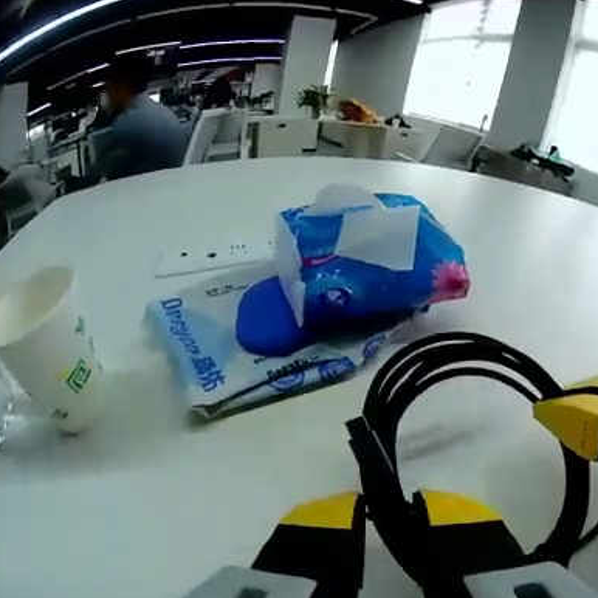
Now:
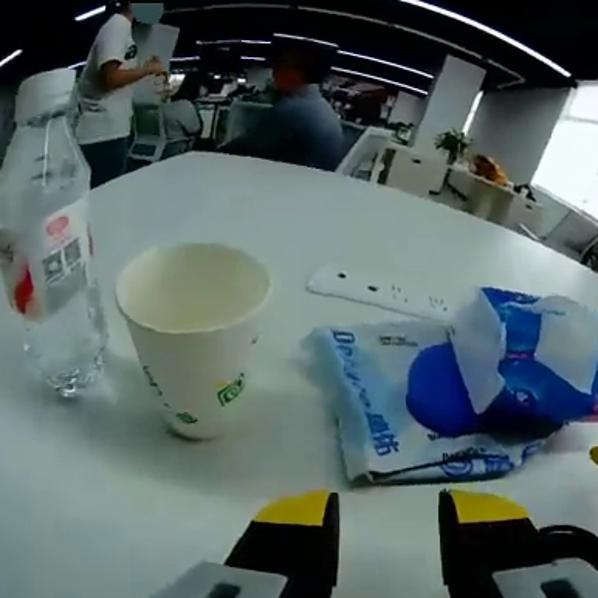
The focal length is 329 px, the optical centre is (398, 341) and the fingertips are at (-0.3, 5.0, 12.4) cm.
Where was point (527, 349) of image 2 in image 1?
[326, 250]
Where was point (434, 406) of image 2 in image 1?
[262, 334]
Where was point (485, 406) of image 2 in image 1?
[302, 317]
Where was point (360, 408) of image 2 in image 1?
[186, 356]
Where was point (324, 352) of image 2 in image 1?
[156, 322]
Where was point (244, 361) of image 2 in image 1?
[77, 349]
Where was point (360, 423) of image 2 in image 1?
[185, 369]
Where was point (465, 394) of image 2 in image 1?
[291, 313]
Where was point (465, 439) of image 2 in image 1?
[297, 354]
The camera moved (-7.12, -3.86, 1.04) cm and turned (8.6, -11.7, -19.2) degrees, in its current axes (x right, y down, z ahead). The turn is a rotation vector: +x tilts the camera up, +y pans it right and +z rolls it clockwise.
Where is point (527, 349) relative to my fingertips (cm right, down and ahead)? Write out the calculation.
Match in image 1: (326, 250)
Lens distortion: too large to triangulate
Depth by eye ≈ 19.9 cm
Right of the camera ≈ 8.3 cm
Down from the camera ≈ 0.5 cm
Offset = (right, down, depth) - fingertips = (8.3, 0.5, 19.9) - (-0.3, 5.0, 12.4) = (8.6, -4.5, 7.5) cm
Would closing now pinch that exact spot? no
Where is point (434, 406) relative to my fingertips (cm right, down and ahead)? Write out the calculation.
Match in image 1: (262, 334)
Lens distortion: too large to triangulate
Depth by eye ≈ 20.8 cm
Right of the camera = (x - centre x) × depth / focal length = (434 - 398) × 20.8 / 329 = 2.3 cm
Down from the camera = (y - centre y) × depth / focal length = (406 - 341) × 20.8 / 329 = 4.1 cm
Offset = (right, down, depth) - fingertips = (2.3, 4.1, 20.8) - (-0.3, 5.0, 12.4) = (2.6, -0.9, 8.4) cm
Would closing now pinch that exact spot? no
